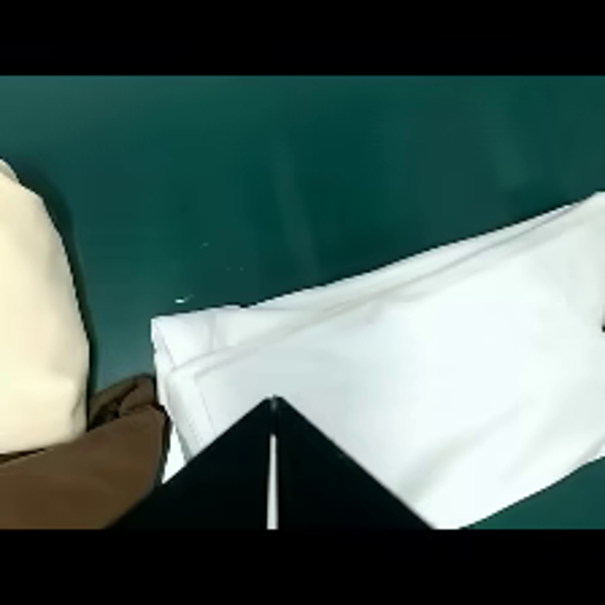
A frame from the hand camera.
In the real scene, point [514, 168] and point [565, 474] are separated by 214 mm, point to point.
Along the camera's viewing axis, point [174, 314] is 436 mm out.
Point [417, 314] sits 424 mm from the camera.
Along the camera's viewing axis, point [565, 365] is 431 mm out.
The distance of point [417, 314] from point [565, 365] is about 106 mm.
